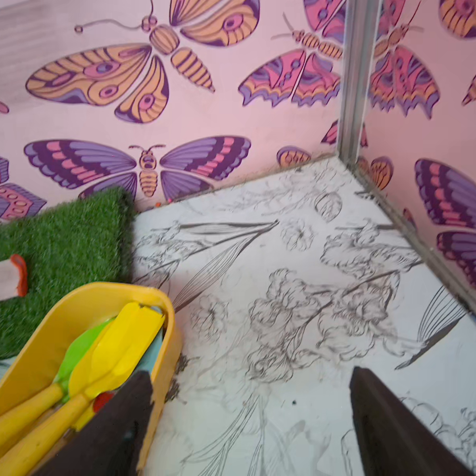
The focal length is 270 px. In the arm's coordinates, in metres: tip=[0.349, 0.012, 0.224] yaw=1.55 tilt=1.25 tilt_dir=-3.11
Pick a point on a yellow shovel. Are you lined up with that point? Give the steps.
Yellow shovel: pixel (81, 395)
Spot straight below the gripper: (290, 468)
Error right in the image ≈ -0.199 m
Error up in the image ≈ 0.048 m
Image right, in the arm's axes = (cos(yaw), sin(yaw)) = (cos(1.55), sin(1.55)) = (0.021, 1.000)
Image up, in the arm's axes = (-sin(yaw), cos(yaw)) = (-1.000, 0.021)
Move = error right · image right + error up · image up = -0.199 · (0.021, 1.000) + 0.048 · (-1.000, 0.021) = (-0.052, -0.198) m
Target = tip + move = (0.349, 0.012) + (-0.052, -0.198) = (0.297, -0.186) m
Distance to move = √((-0.052)² + (-0.198)²) = 0.205 m
Lined up (within 0.02 m)? 0.205 ≥ 0.02, so no
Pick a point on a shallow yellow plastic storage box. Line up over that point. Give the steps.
Shallow yellow plastic storage box: pixel (95, 303)
Spot straight below the gripper: (290, 468)
Error right in the image ≈ -0.231 m
Error up in the image ≈ 0.149 m
Image right, in the arm's axes = (cos(yaw), sin(yaw)) = (cos(1.55), sin(1.55)) = (0.021, 1.000)
Image up, in the arm's axes = (-sin(yaw), cos(yaw)) = (-1.000, 0.021)
Move = error right · image right + error up · image up = -0.231 · (0.021, 1.000) + 0.149 · (-1.000, 0.021) = (-0.154, -0.228) m
Target = tip + move = (0.349, 0.012) + (-0.154, -0.228) = (0.195, -0.216) m
Distance to move = √((-0.154)² + (-0.228)²) = 0.275 m
Already lined up (within 0.02 m)? 0.275 ≥ 0.02, so no
